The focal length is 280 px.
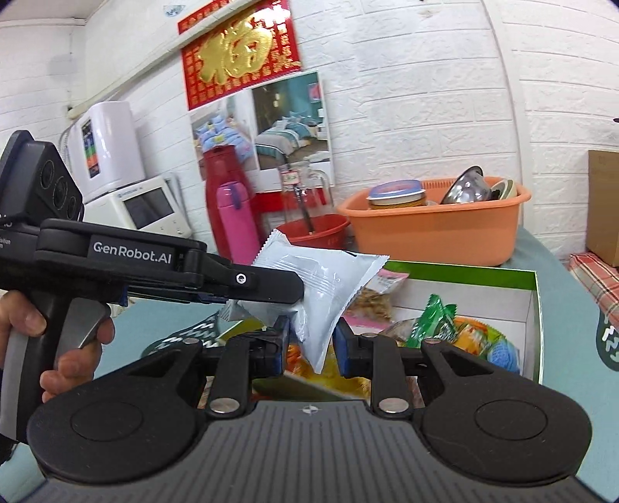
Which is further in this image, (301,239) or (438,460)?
(301,239)

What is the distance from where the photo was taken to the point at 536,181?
50.1 cm

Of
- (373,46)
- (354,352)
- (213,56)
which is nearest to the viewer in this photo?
(354,352)

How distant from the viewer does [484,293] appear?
0.282m

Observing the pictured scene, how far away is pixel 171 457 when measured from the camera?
0.038 metres

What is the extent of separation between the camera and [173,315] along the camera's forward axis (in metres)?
0.484

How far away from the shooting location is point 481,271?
278 mm

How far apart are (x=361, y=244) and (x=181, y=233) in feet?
1.933

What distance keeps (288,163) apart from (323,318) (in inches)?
22.10

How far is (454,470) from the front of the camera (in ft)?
0.117

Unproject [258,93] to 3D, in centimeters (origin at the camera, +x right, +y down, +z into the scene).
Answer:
(-13.1, -38.9, 62.6)

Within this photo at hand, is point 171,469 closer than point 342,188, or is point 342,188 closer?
point 171,469

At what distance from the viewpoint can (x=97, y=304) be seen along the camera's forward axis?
114 mm

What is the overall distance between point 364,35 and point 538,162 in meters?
0.491

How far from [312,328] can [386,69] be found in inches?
24.38

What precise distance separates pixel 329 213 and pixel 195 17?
0.711 meters

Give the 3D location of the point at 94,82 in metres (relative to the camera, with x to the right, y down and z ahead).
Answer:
(-0.914, -0.709, 0.791)

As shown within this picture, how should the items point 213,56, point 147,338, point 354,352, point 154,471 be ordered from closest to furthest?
1. point 154,471
2. point 354,352
3. point 147,338
4. point 213,56

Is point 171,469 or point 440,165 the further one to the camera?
point 440,165

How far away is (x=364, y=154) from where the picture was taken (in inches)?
24.67

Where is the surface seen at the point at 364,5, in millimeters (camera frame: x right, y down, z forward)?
(122, -567, 478)

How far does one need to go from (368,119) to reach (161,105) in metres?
0.641

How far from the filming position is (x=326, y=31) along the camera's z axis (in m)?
0.532
